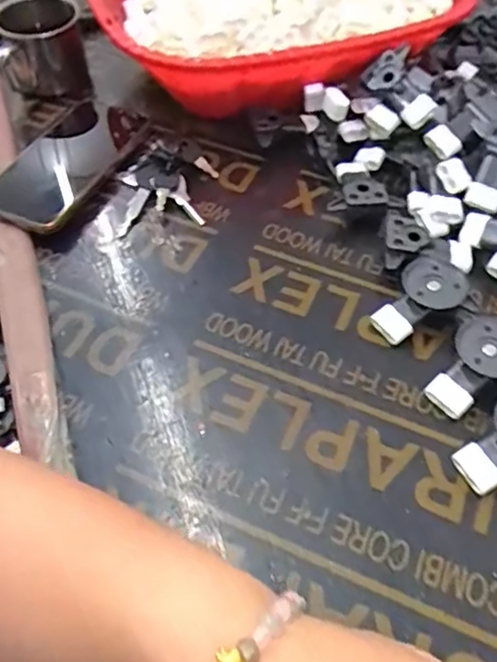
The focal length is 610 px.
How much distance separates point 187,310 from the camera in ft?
1.44

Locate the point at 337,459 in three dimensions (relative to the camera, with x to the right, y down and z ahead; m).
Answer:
(0.054, 0.077, 0.376)

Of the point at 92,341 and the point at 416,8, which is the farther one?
the point at 416,8

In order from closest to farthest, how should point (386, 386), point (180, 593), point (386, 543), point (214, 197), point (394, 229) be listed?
1. point (180, 593)
2. point (386, 543)
3. point (386, 386)
4. point (394, 229)
5. point (214, 197)

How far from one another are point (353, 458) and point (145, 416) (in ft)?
0.43

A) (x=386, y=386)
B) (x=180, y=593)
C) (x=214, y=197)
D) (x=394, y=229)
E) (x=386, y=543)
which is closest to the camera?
(x=180, y=593)

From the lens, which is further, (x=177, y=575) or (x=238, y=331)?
(x=238, y=331)

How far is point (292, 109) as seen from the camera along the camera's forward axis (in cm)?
56.7

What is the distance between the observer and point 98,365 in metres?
0.41

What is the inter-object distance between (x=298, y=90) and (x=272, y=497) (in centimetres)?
36.1

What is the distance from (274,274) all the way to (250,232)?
4.6cm

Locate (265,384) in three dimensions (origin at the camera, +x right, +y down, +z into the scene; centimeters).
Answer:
(1.1, 3.5, 40.6)

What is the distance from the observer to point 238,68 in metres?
0.47

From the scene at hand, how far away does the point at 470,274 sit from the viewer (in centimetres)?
45.2

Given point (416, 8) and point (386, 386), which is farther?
point (416, 8)

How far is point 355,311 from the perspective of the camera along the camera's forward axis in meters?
0.44

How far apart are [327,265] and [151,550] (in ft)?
0.85

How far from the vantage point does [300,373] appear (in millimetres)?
410

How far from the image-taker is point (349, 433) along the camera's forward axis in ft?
1.27

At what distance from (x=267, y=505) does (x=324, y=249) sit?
0.672 ft

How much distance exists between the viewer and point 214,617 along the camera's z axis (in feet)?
0.82

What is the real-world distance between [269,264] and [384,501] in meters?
0.19

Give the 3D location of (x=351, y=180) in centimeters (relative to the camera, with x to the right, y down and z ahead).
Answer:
(8.5, -12.5, 49.9)
